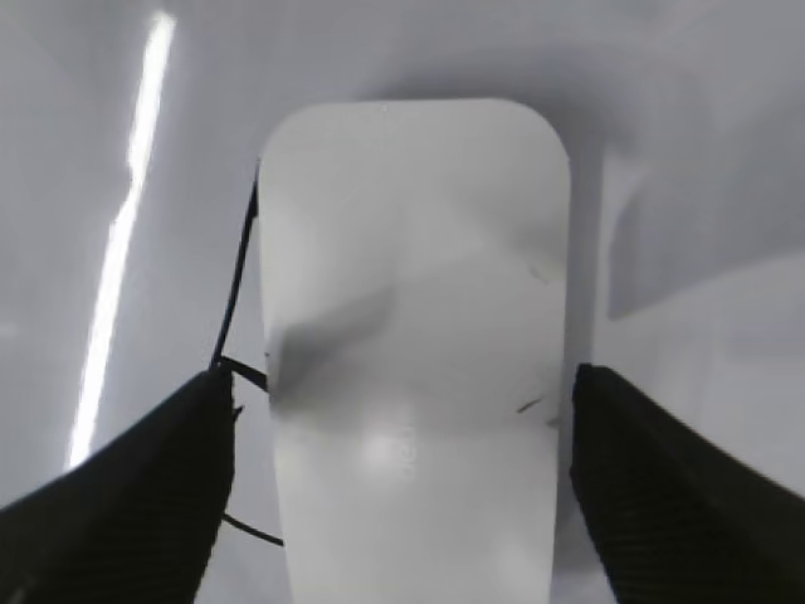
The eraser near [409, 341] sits 0.5 in from the gripper's fingertips.
